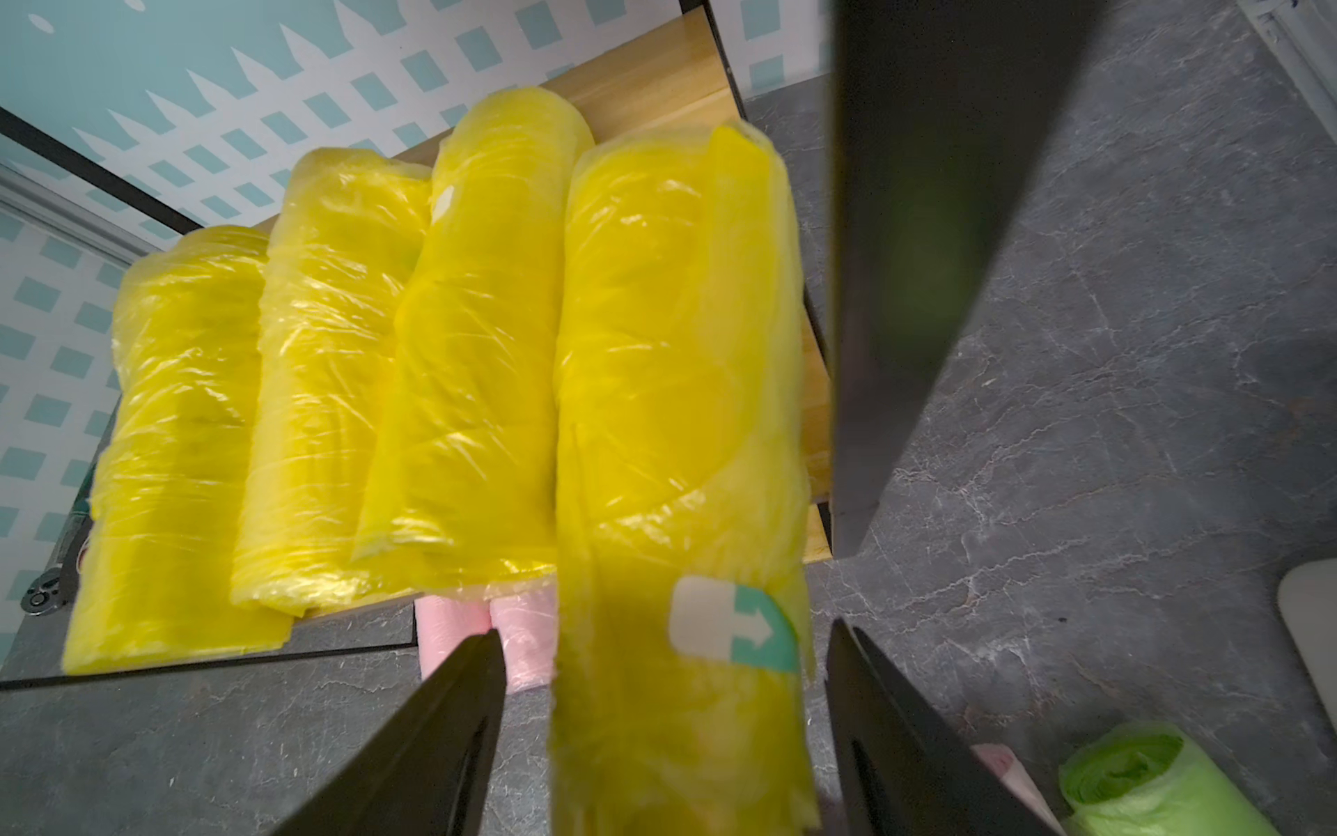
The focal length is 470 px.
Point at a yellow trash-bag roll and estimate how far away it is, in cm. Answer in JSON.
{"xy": [155, 614], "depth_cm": 12.6}
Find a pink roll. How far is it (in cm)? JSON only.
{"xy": [448, 619], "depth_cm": 27.3}
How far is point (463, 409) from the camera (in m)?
0.104
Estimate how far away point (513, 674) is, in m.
0.247
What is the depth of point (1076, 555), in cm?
23.9
